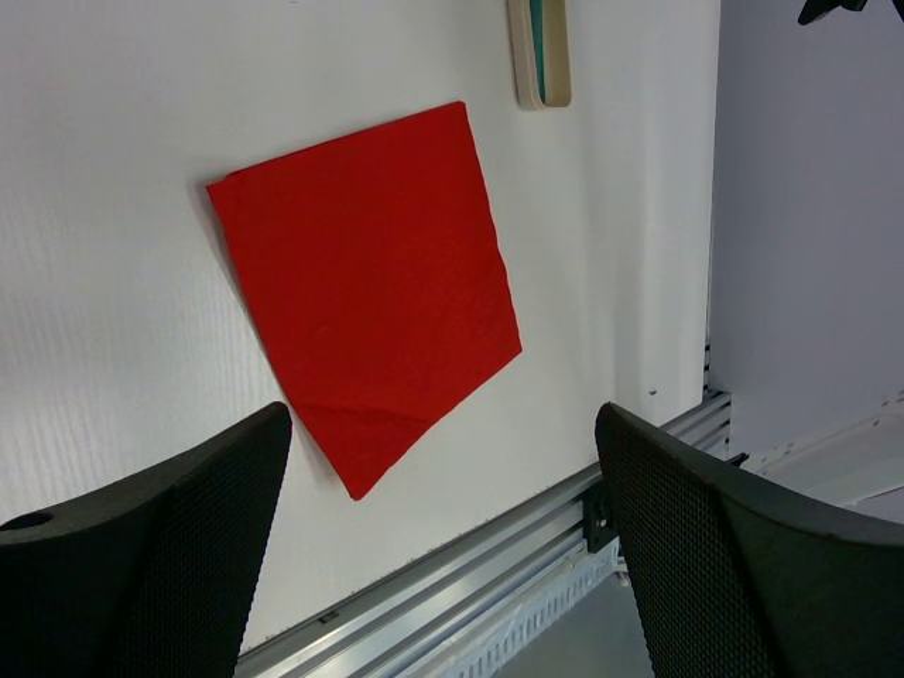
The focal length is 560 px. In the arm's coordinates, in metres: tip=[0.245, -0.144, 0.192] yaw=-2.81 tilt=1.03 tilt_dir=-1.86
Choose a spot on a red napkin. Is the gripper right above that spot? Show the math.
Red napkin: at (362, 233)
Spot straight below the gripper: (191, 352)
Offset right in the picture ≈ 0.102 m
Offset up in the picture ≈ 0.065 m
Picture right, in the arm's axes = (cos(yaw), sin(yaw)) = (cos(-2.81), sin(-2.81)) = (-0.946, -0.326)
Picture up, in the arm's axes = (-sin(yaw), cos(yaw)) = (0.326, -0.946)
Move = offset right × picture right + offset up × picture up = 0.102 × (-0.946, -0.326) + 0.065 × (0.326, -0.946) = (-0.075, -0.095) m
Goal = tip + move = (0.245, -0.144) + (-0.075, -0.095) = (0.170, -0.239) m
Length of the move = √((-0.075)² + (-0.095)²) = 0.121 m
Lined up (within 0.02 m)? 0.121 ≥ 0.02, so no
